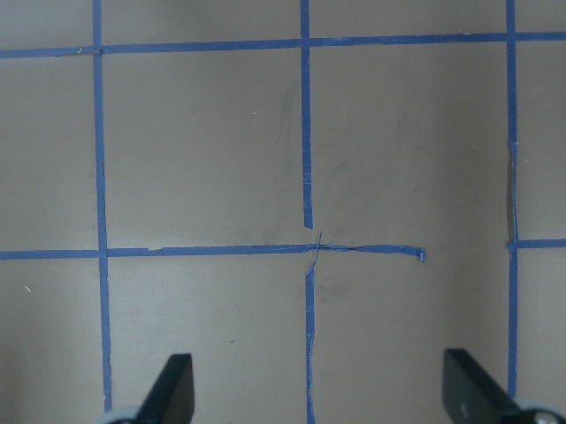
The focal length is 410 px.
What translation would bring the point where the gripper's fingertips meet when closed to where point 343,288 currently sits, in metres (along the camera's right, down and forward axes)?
(0.058, 0.030, 0.322)

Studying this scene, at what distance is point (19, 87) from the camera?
0.481m

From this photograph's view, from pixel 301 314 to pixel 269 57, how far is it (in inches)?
11.86

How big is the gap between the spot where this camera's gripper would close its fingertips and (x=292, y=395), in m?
0.366

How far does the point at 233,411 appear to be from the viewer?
492 mm

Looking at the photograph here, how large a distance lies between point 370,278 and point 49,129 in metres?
0.418

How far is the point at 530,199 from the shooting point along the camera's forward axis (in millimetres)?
473

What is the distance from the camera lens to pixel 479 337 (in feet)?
1.580

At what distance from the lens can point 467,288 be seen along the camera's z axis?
47.9 centimetres

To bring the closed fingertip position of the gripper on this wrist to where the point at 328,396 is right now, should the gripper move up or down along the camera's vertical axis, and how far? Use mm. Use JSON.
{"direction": "down", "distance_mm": 160}

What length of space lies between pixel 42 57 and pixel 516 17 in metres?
0.549

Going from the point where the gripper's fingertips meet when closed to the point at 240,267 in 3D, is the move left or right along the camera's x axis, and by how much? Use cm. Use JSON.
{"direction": "left", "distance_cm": 6.3}

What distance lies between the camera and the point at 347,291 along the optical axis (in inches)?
19.01

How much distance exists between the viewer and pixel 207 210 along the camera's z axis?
1.583 feet

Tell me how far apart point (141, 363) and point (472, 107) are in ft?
1.612

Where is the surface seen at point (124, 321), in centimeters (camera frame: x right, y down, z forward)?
(-19.1, 12.9, 49.1)

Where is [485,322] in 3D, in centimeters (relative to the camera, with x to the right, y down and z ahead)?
(23.6, 12.9, 48.1)

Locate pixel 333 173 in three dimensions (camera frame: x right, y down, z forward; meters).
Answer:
(0.058, -0.047, 0.477)

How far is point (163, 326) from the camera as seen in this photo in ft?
1.607

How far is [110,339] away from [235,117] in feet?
0.998

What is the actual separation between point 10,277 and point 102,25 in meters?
0.320

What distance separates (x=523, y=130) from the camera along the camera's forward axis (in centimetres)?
47.0
